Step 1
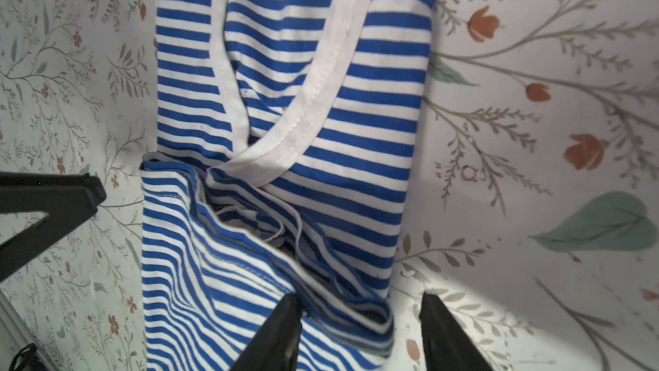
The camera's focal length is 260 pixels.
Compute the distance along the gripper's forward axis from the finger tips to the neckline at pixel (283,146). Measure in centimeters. 5.3 cm
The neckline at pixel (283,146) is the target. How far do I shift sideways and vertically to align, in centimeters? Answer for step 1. left 3.6 cm, up 3.9 cm
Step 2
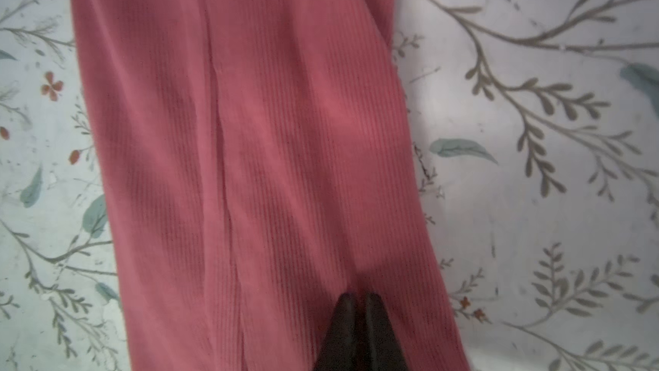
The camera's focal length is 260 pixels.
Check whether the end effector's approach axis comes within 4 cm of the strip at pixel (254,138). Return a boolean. false
